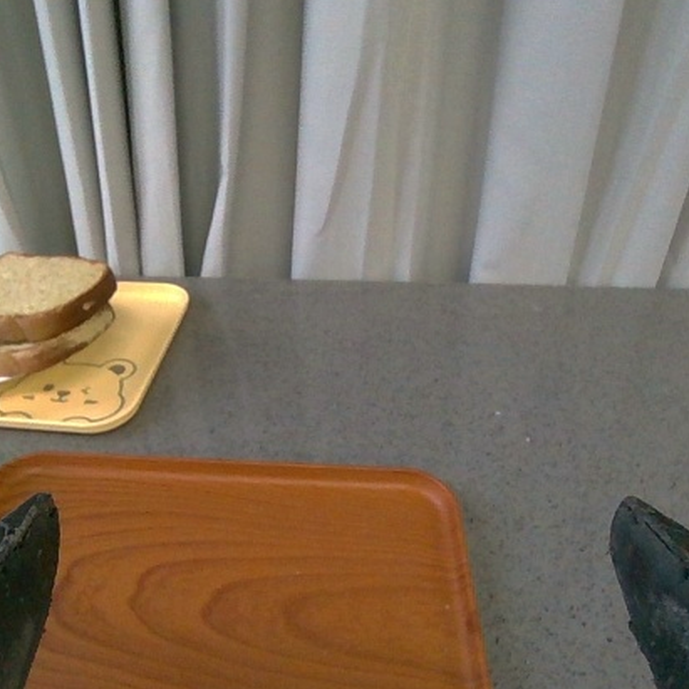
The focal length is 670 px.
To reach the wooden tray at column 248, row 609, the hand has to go left.
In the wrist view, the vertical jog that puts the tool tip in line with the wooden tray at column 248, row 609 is 9.1 in down.
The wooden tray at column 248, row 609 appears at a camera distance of 14.5 in.
